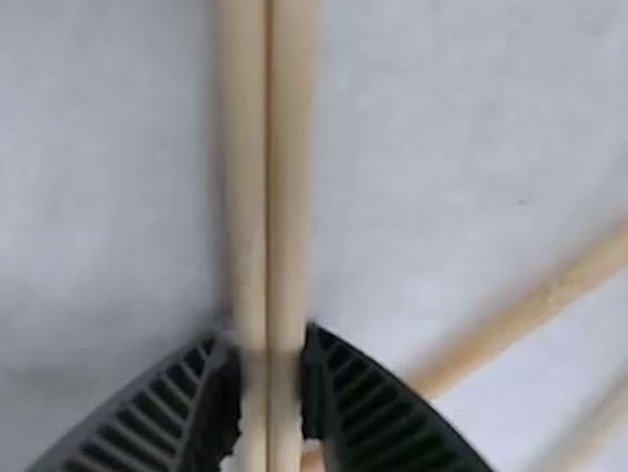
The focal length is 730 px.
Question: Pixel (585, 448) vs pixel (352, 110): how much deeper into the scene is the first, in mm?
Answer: 59mm

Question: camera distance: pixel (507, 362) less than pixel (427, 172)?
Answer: no

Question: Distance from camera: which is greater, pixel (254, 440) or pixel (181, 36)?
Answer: pixel (254, 440)

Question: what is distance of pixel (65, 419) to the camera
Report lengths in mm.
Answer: 128mm

